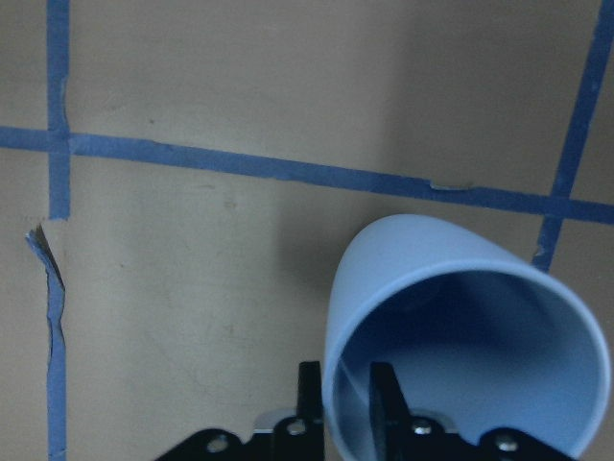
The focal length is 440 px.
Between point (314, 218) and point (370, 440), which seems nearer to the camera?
point (370, 440)

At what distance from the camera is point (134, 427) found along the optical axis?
0.813 ft

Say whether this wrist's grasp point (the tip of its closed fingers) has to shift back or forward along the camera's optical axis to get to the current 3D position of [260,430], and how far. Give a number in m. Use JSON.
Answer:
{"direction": "back", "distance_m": 0.043}

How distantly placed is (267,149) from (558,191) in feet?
0.47

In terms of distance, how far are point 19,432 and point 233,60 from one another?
0.23 metres

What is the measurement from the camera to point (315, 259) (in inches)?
8.84

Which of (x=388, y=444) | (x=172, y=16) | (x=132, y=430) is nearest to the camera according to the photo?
(x=388, y=444)

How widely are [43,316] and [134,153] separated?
10.0cm

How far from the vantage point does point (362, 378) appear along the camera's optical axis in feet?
0.55

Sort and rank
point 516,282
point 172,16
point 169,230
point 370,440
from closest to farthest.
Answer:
point 370,440, point 516,282, point 172,16, point 169,230

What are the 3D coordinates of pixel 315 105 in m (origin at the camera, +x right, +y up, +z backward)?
(0.003, 0.059, -0.206)

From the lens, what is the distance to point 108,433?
0.25m

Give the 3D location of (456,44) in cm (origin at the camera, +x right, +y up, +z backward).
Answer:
(6.6, 8.4, -20.0)

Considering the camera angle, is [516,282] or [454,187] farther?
[454,187]

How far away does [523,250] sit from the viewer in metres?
0.23

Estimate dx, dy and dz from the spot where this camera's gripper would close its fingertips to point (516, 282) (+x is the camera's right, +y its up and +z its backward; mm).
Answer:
(63, 39, -2)

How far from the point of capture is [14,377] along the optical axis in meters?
0.24

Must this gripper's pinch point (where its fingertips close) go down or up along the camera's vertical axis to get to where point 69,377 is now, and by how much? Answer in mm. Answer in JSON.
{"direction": "down", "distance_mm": 21}

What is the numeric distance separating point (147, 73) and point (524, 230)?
0.641 ft

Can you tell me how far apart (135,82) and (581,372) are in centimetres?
20.6

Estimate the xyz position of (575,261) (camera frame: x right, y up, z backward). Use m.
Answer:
(0.135, -0.015, -0.227)

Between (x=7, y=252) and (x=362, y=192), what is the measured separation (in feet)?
0.59

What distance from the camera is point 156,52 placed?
0.20 metres

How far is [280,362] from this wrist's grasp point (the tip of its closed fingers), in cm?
8.4

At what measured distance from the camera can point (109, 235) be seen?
22.0 cm

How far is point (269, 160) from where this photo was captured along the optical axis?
0.694 feet

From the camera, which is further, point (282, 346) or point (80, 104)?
point (282, 346)
